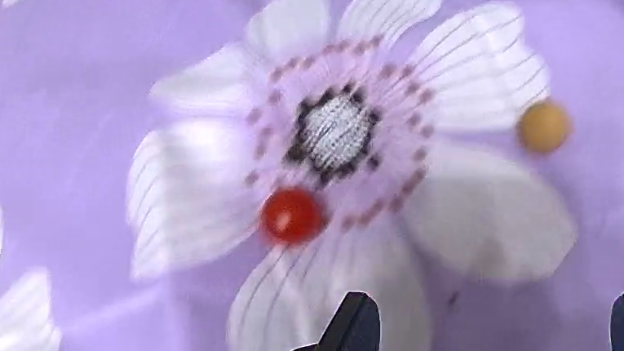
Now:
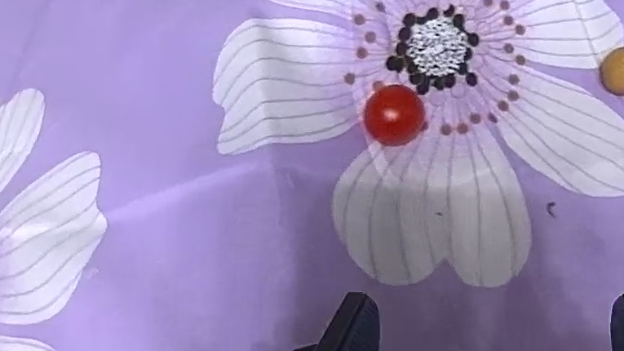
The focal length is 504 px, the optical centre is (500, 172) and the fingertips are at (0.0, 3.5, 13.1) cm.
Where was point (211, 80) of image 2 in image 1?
[125, 197]
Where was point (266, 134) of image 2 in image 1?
[167, 259]
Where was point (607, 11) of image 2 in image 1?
[527, 56]
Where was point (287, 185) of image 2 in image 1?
[186, 312]
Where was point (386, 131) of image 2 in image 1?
[285, 235]
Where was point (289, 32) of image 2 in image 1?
[189, 140]
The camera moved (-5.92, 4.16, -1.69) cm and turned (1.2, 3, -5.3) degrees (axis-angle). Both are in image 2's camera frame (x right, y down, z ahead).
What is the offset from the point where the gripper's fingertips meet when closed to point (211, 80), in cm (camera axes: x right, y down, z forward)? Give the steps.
Same point in image 1: (125, 197)
Lens distortion: too large to triangulate
Depth by eye ≈ 20.3 cm
Right of the camera ≈ -13.4 cm
Down from the camera ≈ -4.3 cm
From the fingertips = (right, down, depth) − fingertips = (-13.4, -4.3, 20.3) − (0.0, 3.5, 13.1) = (-13.4, -7.8, 7.2) cm
Would closing now pinch that exact spot? no
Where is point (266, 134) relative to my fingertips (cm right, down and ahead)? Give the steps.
Same point in image 1: (167, 259)
Lens distortion: too large to triangulate
Depth by eye ≈ 18.4 cm
Right of the camera ≈ -9.3 cm
Down from the camera ≈ -1.5 cm
From the fingertips = (right, down, depth) − fingertips = (-9.3, -1.5, 18.4) − (0.0, 3.5, 13.1) = (-9.3, -5.0, 5.3) cm
Would closing now pinch that exact spot? no
